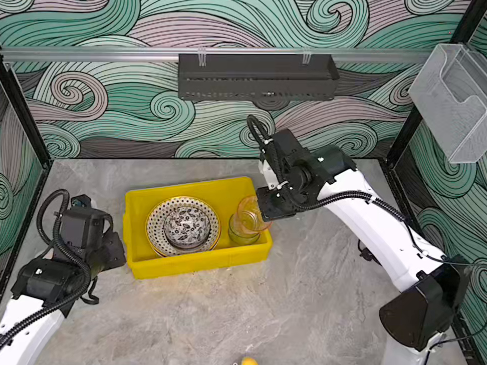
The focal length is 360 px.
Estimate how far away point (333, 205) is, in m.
0.55
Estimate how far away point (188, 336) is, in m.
0.86
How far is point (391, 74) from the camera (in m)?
1.04
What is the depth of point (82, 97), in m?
1.10
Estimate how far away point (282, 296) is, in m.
0.93
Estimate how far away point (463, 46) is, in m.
0.90
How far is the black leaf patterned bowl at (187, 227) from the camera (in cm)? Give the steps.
Real size ≈ 10.9 cm
Edge pixels: (187, 206), (187, 248)
Apparent size = 248 − 206 = 42 px
Distance from the camera = focal length × real size ÷ apparent size = 360 × 10.9 ÷ 42 = 93.4 cm
